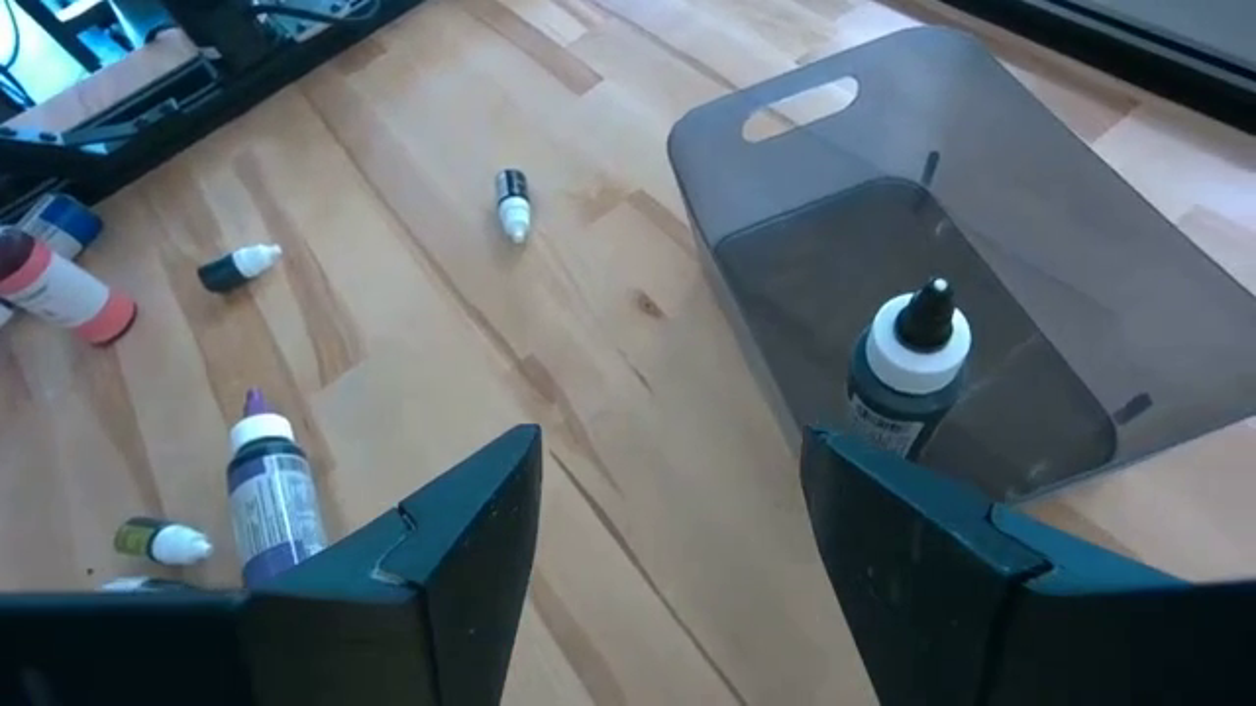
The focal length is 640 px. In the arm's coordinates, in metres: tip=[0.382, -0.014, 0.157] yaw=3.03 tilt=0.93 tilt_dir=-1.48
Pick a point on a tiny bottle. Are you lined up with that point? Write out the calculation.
Tiny bottle: pixel (905, 381)
Going straight down, the gripper lands at: (764, 612)
Gap right in the picture: about 0.054 m
Gap up in the picture: about 0.049 m
Picture right, in the arm's axes = (cos(yaw), sin(yaw)) = (cos(3.03), sin(3.03)) = (-0.994, 0.111)
Picture up, in the arm's axes = (-sin(yaw), cos(yaw)) = (-0.111, -0.994)
Move = gap right * picture right + gap up * picture up = 0.054 * (-0.994, 0.111) + 0.049 * (-0.111, -0.994) = (-0.059, -0.043) m
New position = tip + move = (0.382, -0.014) + (-0.059, -0.043) = (0.323, -0.057) m
Length of the move = sqrt((-0.059)^2 + (-0.043)^2) = 0.073 m
Lined up (within 0.02 m)? 0.073 >= 0.02, so no
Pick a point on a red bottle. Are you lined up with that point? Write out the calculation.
Red bottle: pixel (50, 285)
Going straight down, the gripper lands at: (764, 612)
Gap right in the picture: about -0.371 m
Gap up in the picture: about 0.173 m
Picture right, in the arm's axes = (cos(yaw), sin(yaw)) = (cos(3.03), sin(3.03)) = (-0.994, 0.111)
Picture up, in the arm's axes = (-sin(yaw), cos(yaw)) = (-0.111, -0.994)
Move = gap right * picture right + gap up * picture up = -0.371 * (-0.994, 0.111) + 0.173 * (-0.111, -0.994) = (0.350, -0.213) m
New position = tip + move = (0.382, -0.014) + (0.350, -0.213) = (0.732, -0.227) m
Length of the move = sqrt(0.350^2 + (-0.213)^2) = 0.410 m
Lined up (within 0.02 m)? 0.410 >= 0.02, so no
